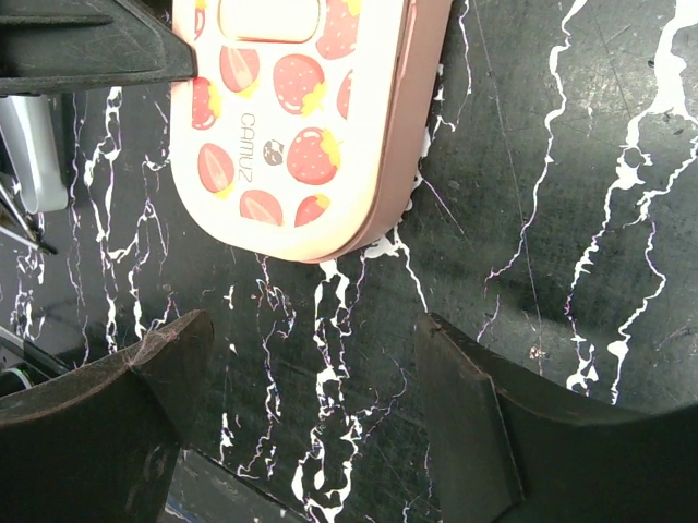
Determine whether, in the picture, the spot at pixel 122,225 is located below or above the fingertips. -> Above.
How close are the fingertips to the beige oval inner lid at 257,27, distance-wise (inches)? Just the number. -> 4.5
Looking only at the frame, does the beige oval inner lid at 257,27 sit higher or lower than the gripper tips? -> Higher.
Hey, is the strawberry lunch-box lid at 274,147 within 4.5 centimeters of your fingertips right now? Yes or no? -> No.
